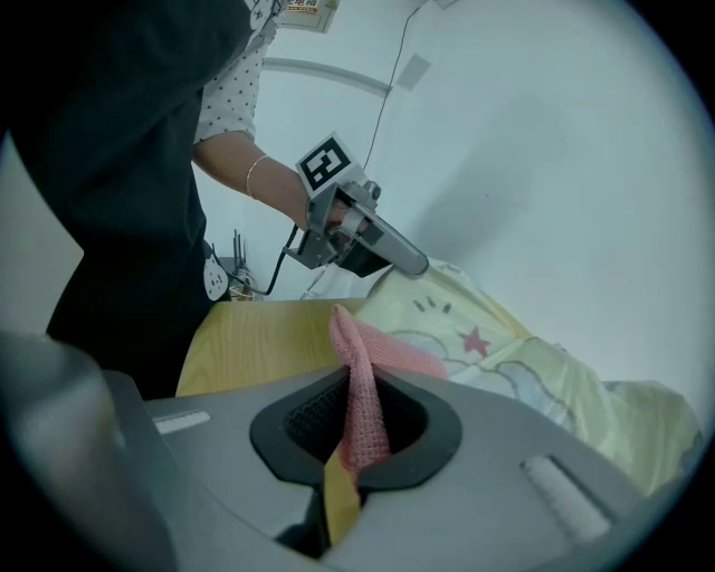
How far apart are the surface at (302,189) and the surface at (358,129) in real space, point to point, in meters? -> 0.847 m.
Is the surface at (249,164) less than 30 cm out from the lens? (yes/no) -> Yes.
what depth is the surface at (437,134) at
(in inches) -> 19.7 in.
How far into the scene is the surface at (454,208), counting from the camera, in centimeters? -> 49.2 cm.
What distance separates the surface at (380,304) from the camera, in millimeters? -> 182 mm.
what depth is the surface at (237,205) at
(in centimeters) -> 73.0 cm.
